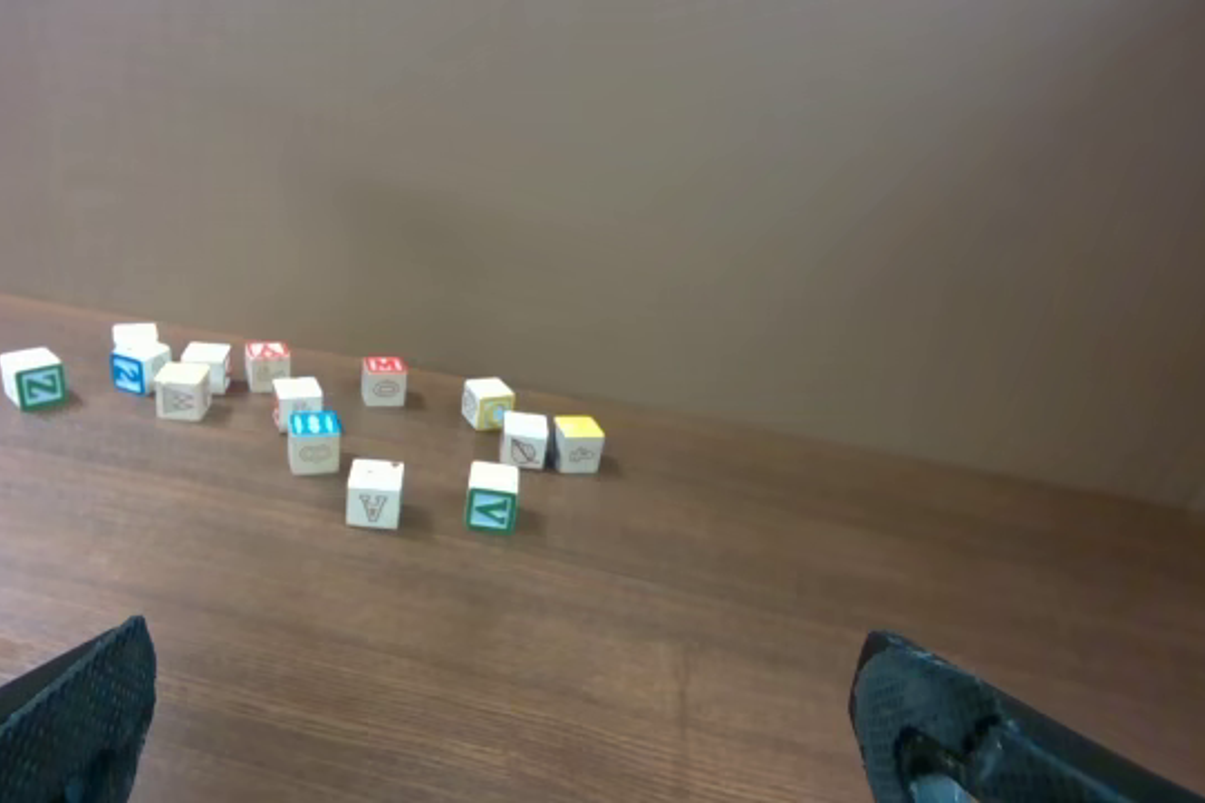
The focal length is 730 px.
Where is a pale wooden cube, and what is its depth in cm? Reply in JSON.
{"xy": [181, 380], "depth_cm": 50.5}
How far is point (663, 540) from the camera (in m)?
0.463
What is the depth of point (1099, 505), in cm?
59.4
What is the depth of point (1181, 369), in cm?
56.8
